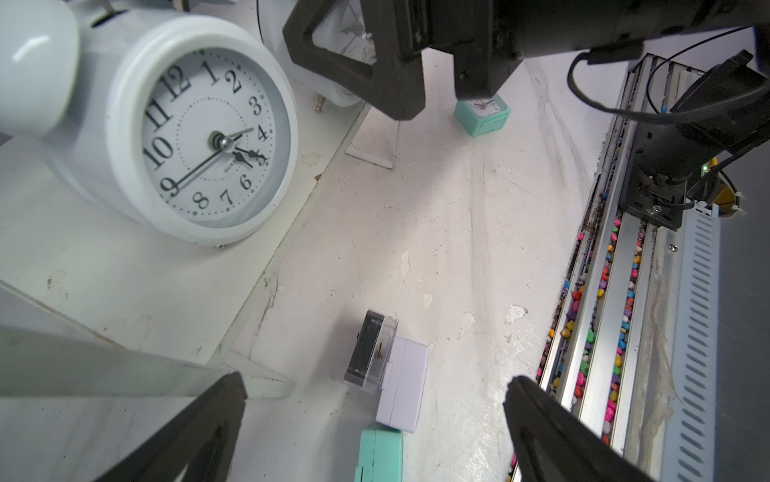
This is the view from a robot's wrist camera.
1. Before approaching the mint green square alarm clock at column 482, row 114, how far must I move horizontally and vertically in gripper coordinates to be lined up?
157 millimetres to the right / 59 millimetres up
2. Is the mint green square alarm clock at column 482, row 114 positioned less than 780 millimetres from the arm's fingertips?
Yes
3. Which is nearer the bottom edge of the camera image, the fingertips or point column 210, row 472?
Point column 210, row 472
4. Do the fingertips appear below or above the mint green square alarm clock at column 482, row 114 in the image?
Below
